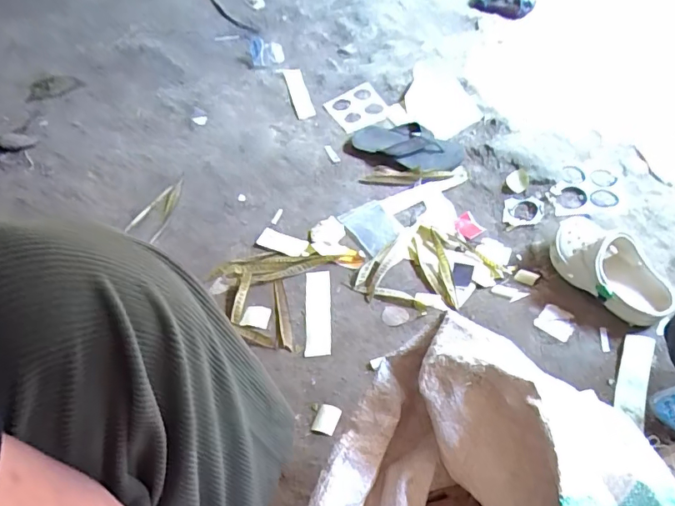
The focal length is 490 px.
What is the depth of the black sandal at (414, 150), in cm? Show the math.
Opposite edges: (362, 128), (459, 165)
Actual size ≈ 23.9 cm
Size in the image = sqrt((459 - 362)^2 + (165 - 128)^2) = 104 px
Distance from the camera = focal length * actual size / size in the image = 490 * 23.9 / 104 = 112.6 cm
